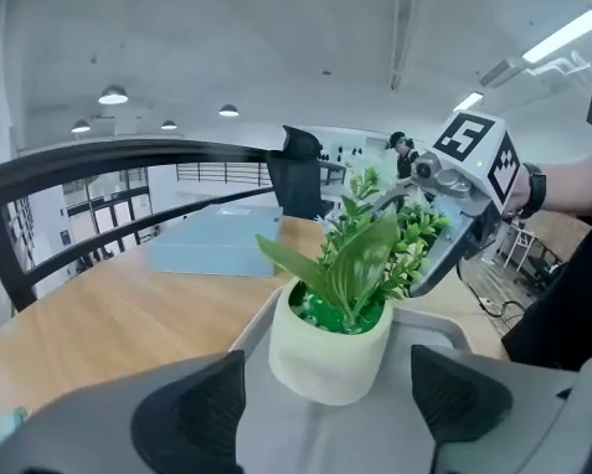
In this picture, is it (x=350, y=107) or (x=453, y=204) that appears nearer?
(x=453, y=204)

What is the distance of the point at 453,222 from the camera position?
136 mm

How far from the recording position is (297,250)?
0.457m

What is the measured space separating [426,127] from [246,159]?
5.922 meters

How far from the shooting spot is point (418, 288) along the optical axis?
0.139 meters

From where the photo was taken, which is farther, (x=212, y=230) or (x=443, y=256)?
(x=212, y=230)

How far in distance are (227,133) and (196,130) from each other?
1.248m

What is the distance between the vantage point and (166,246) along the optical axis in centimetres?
31.6

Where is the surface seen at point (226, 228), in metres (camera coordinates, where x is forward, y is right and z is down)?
(0.397, -0.148, -0.019)

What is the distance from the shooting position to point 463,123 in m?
0.131

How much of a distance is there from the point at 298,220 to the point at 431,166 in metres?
0.553

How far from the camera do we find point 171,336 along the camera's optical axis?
201mm

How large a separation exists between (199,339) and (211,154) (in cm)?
71.1

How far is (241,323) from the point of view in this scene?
0.236 metres

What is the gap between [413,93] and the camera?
387.7 centimetres

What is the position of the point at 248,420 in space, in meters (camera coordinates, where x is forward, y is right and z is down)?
(0.121, -0.049, 0.159)

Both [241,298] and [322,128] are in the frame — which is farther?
[322,128]
